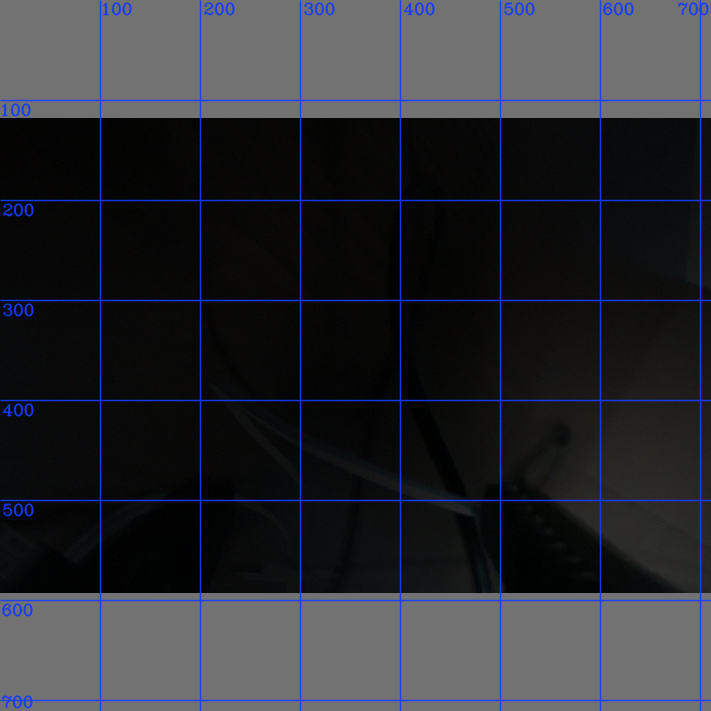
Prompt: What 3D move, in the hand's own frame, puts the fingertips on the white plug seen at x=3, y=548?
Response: Left 10.9 cm, then down 4.7 cm, then forward 2.6 cm

